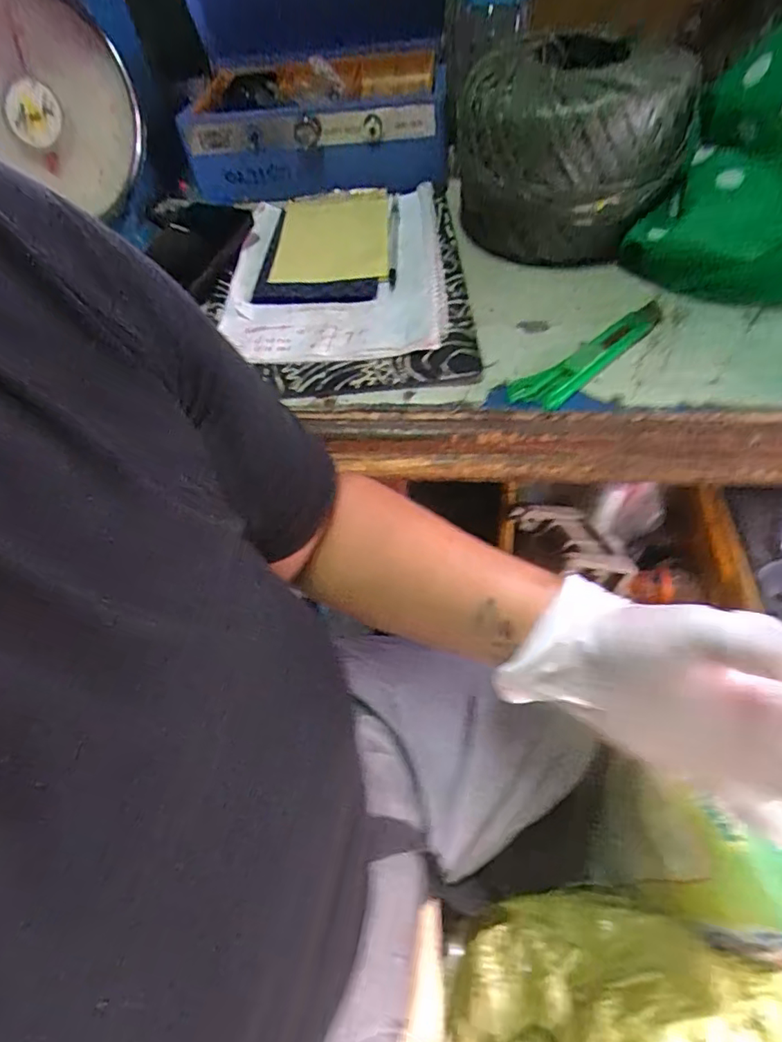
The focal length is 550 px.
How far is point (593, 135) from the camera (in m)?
0.393
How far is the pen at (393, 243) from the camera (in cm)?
50.8
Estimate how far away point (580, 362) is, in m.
0.403
